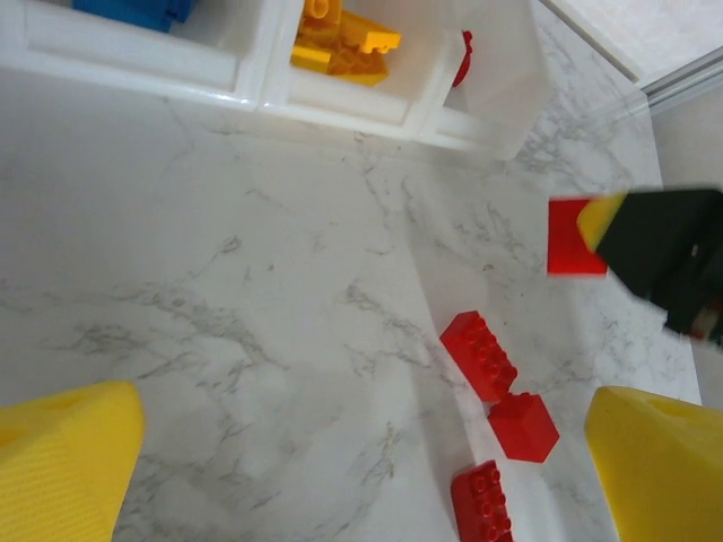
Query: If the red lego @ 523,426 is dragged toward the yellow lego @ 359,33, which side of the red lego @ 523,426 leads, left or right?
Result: Left
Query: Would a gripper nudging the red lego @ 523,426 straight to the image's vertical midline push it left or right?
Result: Left
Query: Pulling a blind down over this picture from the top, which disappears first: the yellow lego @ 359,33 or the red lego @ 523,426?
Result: The yellow lego
